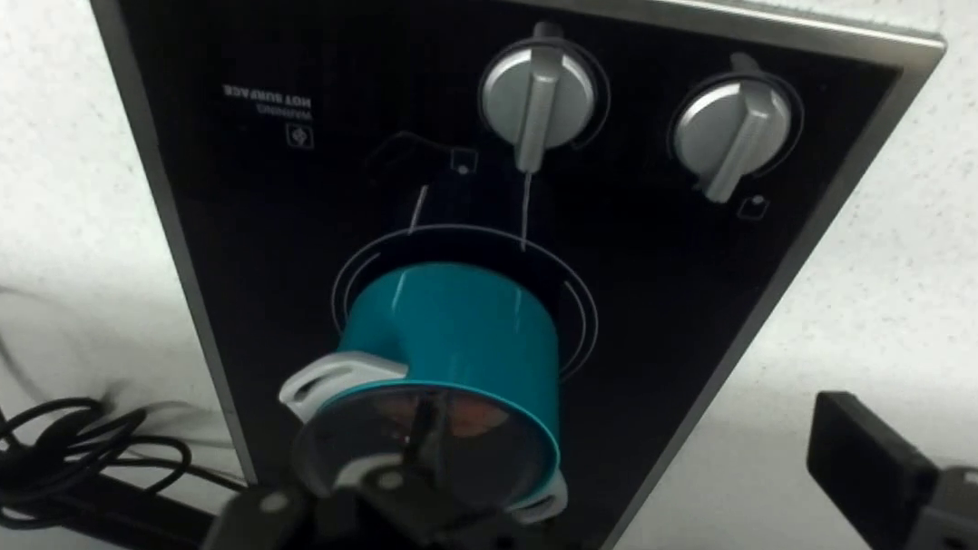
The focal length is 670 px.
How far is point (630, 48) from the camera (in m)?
0.239
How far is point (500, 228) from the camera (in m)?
0.308
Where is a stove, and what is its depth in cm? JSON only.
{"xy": [611, 148], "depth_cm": 27.0}
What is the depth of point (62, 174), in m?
0.315
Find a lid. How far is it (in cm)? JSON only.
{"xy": [483, 441], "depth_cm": 29.8}
